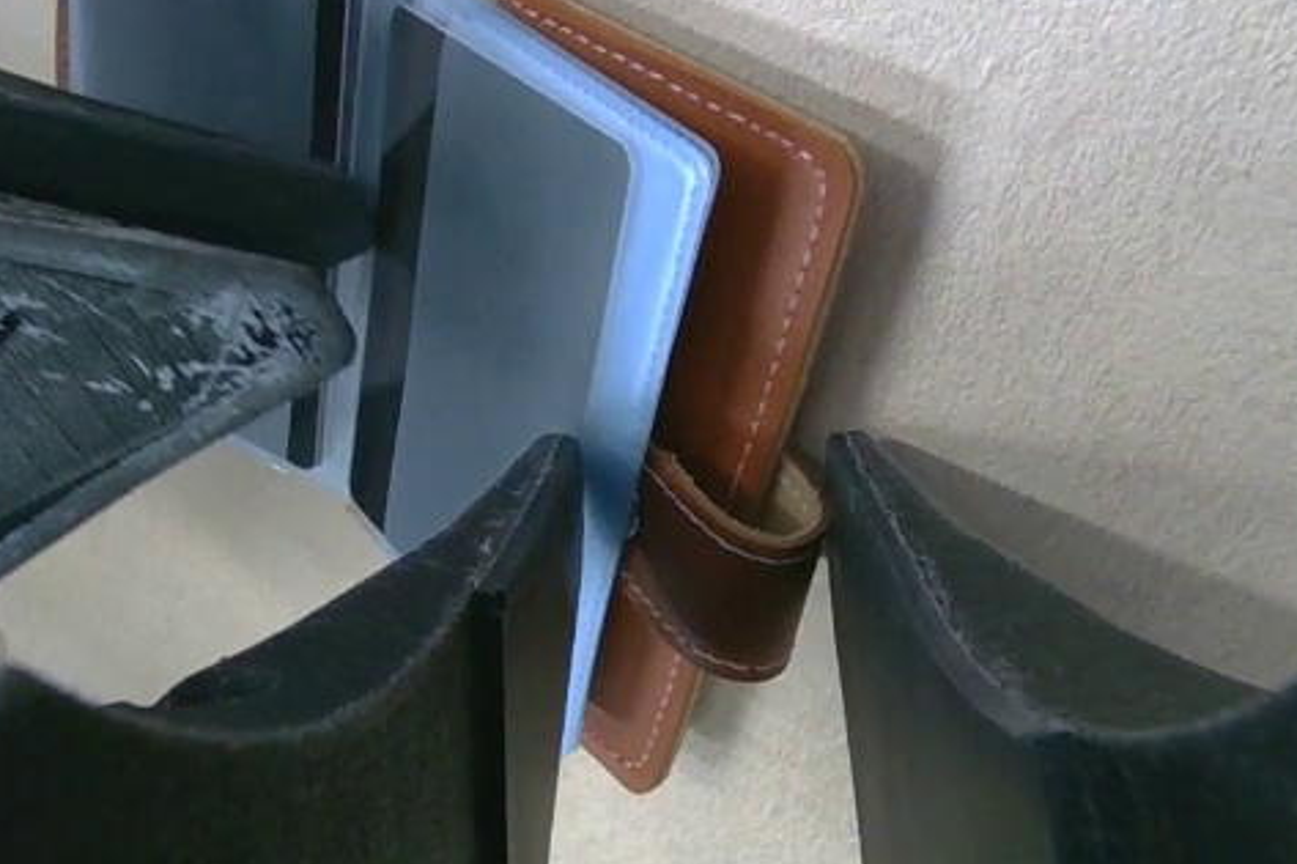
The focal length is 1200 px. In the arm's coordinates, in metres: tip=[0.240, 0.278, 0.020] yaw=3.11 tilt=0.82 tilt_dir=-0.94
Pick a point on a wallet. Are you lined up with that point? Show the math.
Wallet: pixel (714, 577)
Spot straight below the gripper: (703, 456)
Gap right in the image ≈ 0.008 m
Gap up in the image ≈ -0.010 m
Image right, in the arm's axes = (cos(yaw), sin(yaw)) = (cos(3.11), sin(3.11)) = (-1.000, 0.032)
Image up, in the arm's axes = (-sin(yaw), cos(yaw)) = (-0.032, -1.000)
Move = gap right * image right + gap up * image up = 0.008 * (-1.000, 0.032) + (-0.010) * (-0.032, -1.000) = (-0.008, 0.010) m
Goal = tip + move = (0.240, 0.278) + (-0.008, 0.010) = (0.232, 0.288) m
Length of the move = sqrt((-0.008)^2 + 0.010^2) = 0.013 m
Lined up (within 0.02 m)? 0.013 < 0.02, so yes
